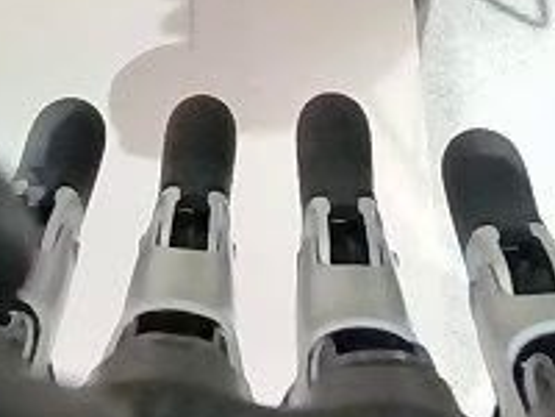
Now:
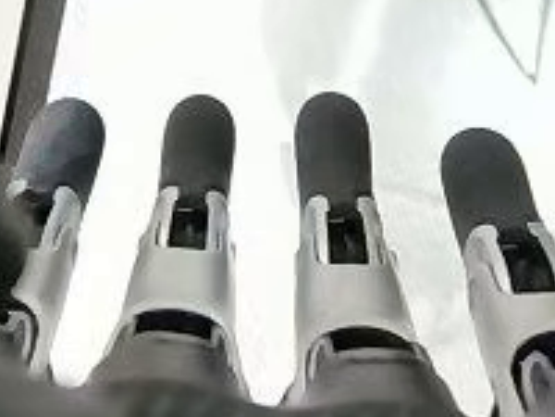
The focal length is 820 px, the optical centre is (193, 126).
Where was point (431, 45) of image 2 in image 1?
out of view
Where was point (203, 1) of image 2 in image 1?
out of view
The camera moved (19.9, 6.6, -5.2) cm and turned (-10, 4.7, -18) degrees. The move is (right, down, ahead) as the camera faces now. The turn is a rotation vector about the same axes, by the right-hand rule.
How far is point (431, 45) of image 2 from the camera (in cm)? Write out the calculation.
Same point in image 1: out of view, so can't triangulate
Depth: about 52.9 cm
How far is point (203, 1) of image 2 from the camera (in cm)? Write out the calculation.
Same point in image 1: out of view, so can't triangulate
Depth: about 58.0 cm
